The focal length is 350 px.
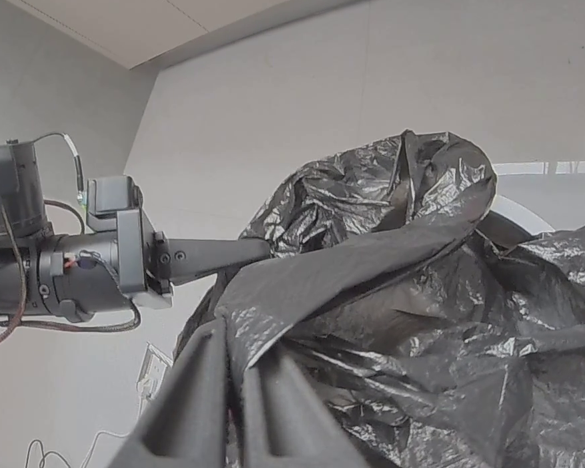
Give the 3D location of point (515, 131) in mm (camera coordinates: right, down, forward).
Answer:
(300, -117, 416)

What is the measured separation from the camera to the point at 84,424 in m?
0.822

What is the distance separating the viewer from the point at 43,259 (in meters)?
0.189

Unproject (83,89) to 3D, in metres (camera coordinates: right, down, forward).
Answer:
(-0.604, -0.399, 0.826)

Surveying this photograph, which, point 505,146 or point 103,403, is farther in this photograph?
point 103,403

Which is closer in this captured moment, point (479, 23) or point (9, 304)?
point (9, 304)

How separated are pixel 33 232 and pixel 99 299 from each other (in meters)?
0.061

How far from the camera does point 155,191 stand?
871mm

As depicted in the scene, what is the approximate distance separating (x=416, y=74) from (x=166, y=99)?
746 millimetres

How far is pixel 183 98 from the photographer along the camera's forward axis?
0.889 metres

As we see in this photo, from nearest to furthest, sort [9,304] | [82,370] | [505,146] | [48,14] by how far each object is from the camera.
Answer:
[9,304] < [505,146] < [48,14] < [82,370]

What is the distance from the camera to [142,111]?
100.3 cm

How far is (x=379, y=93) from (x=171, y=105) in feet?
2.089

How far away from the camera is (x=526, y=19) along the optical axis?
41.2 cm

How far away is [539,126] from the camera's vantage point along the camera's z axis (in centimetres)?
39.8

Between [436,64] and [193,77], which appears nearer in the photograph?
[436,64]

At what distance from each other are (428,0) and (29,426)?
171.7 centimetres

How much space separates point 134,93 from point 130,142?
0.163m

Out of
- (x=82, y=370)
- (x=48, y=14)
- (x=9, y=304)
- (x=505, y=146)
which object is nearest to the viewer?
(x=9, y=304)

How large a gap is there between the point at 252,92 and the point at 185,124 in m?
0.236

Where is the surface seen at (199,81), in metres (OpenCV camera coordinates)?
(-0.250, -0.410, 0.864)

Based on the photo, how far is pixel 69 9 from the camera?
2.038ft

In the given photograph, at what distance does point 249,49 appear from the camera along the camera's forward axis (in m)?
0.765
